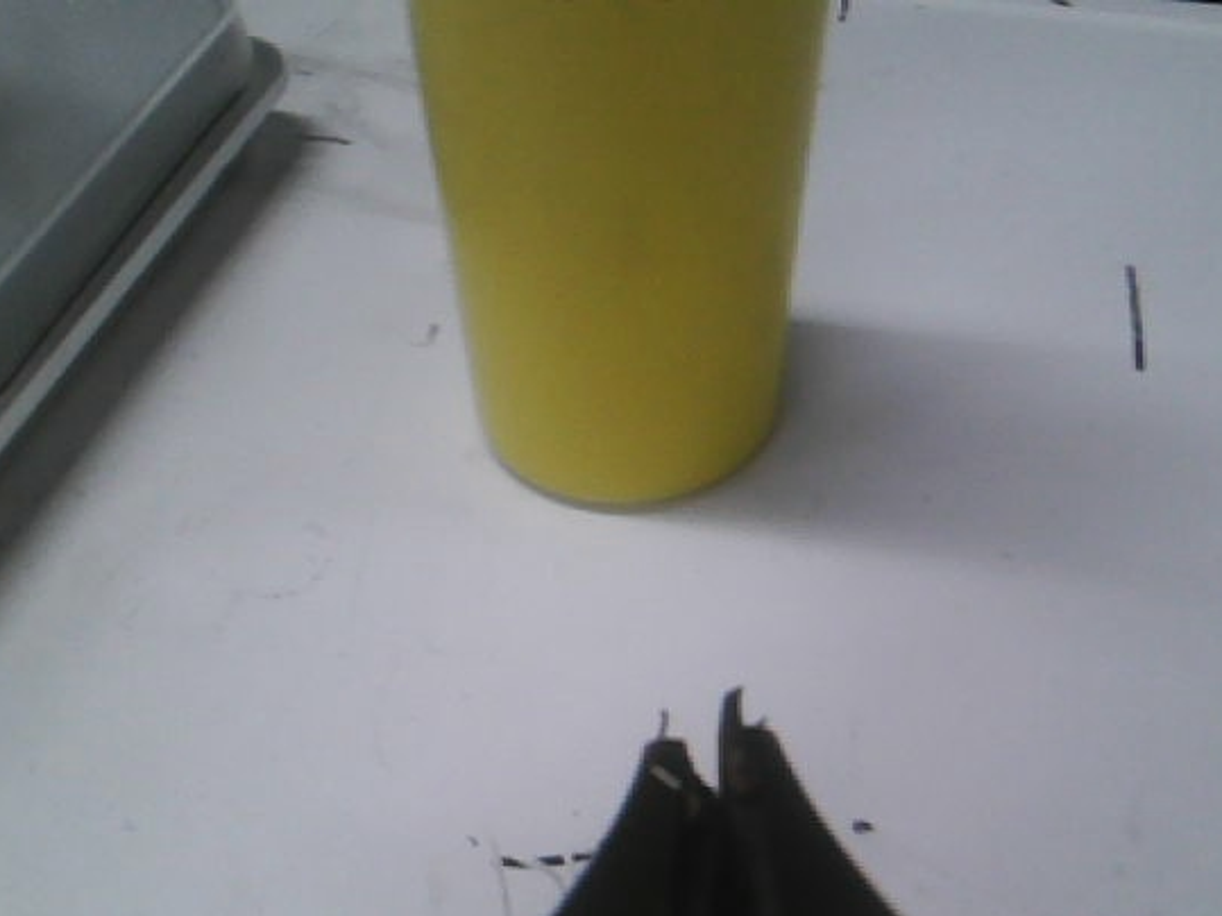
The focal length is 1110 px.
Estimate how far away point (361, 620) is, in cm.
19.7
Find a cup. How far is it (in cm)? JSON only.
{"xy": [617, 141], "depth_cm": 16.8}
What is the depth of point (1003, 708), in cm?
18.8
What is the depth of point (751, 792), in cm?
9.8
